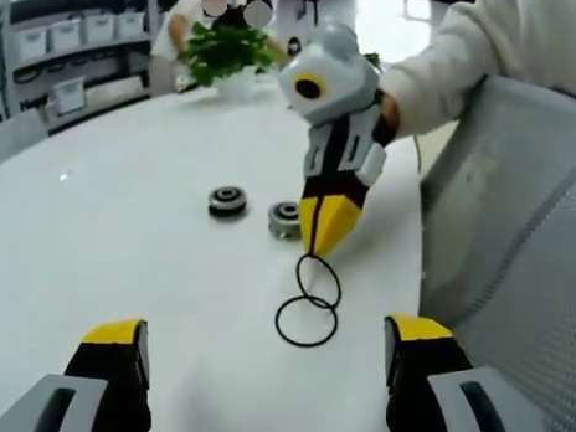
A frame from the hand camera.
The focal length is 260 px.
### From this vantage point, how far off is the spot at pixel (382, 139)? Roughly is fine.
8 in

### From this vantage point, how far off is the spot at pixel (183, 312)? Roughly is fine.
7 in

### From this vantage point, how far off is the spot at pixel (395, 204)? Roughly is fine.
12 in

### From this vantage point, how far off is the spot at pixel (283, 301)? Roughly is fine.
8 in

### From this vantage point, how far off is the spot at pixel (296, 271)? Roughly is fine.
8 in

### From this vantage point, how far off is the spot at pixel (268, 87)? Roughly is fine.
45 in

